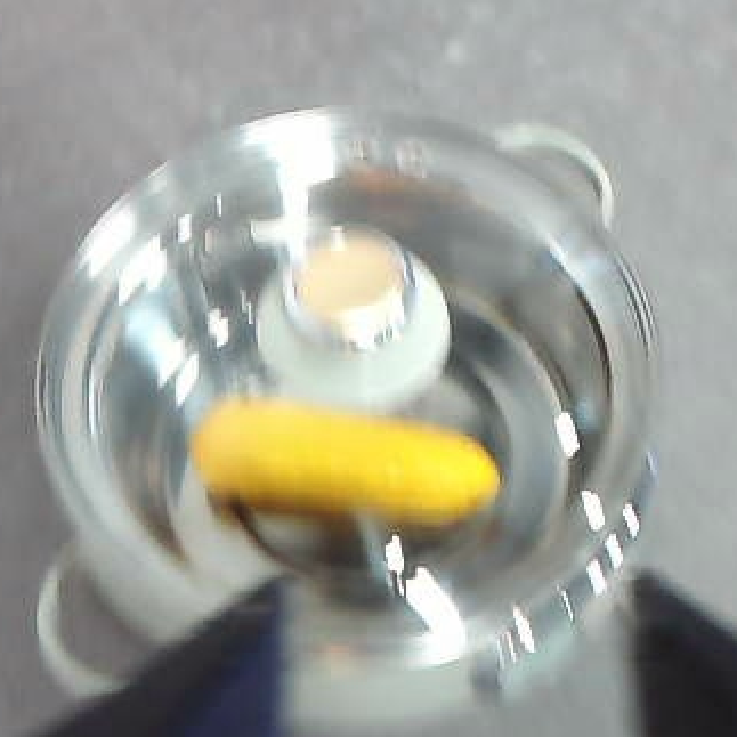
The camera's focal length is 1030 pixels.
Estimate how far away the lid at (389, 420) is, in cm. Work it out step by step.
Actual span ≈ 23.8 cm
Opposite edges: (34, 400), (651, 436)
Apparent span = sqrt((651 - 34)^2 + (436 - 400)^2) = 618 px
Distance from the camera = focal length * actual span / apparent span = 1030 * 23.8 / 618 = 39.7 cm
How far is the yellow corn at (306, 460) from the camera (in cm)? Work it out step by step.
Actual span ≈ 13.5 cm
Opposite edges: (193, 442), (497, 492)
Apparent span = sqrt((497 - 193)^2 + (492 - 442)^2) = 308 px
Distance from the camera = focal length * actual span / apparent span = 1030 * 13.5 / 308 = 45.1 cm
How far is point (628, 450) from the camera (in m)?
0.401
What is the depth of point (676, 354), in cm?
57.5
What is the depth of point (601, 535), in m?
0.383
